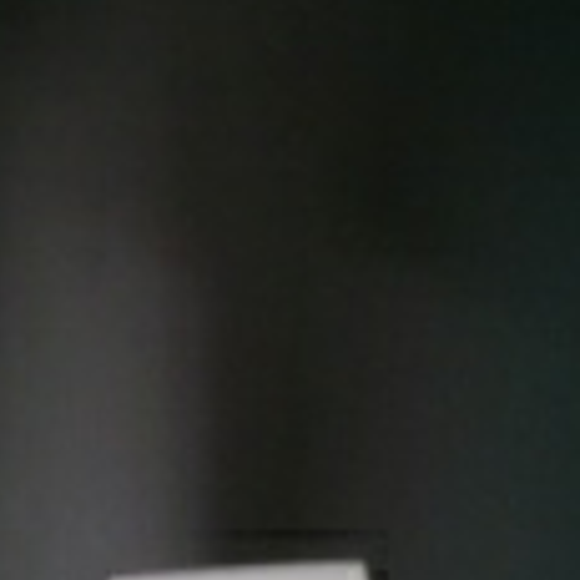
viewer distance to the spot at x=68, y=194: 12.2 cm
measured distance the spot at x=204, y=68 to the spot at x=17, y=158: 3.0 cm
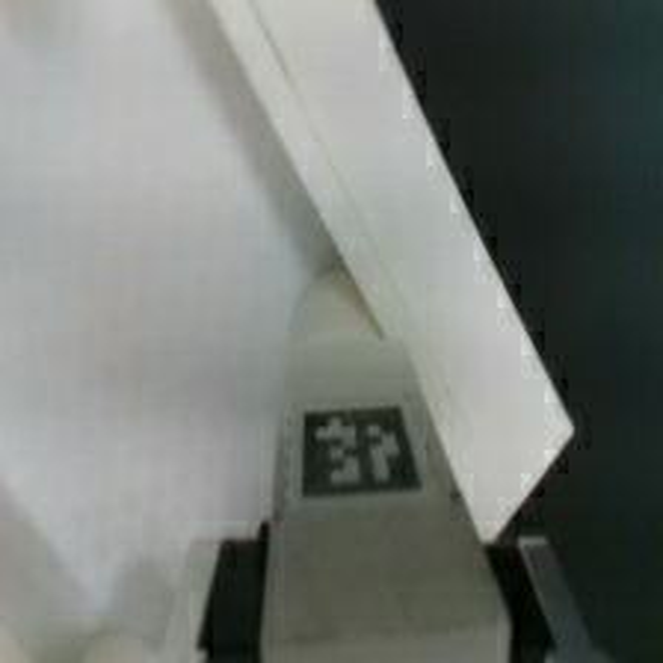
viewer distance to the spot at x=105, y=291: 15.1 cm
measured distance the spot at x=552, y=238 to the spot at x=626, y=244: 2.3 cm
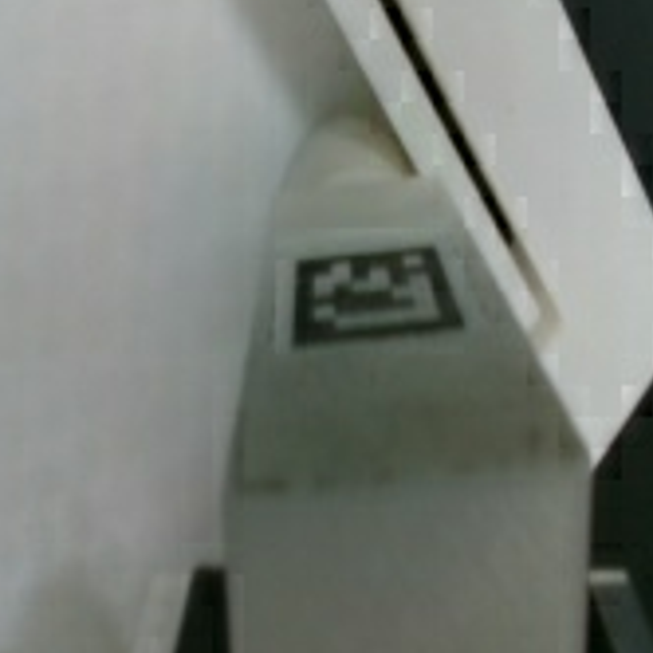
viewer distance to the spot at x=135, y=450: 15.3 cm
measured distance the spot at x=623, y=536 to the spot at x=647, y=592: 1.3 cm
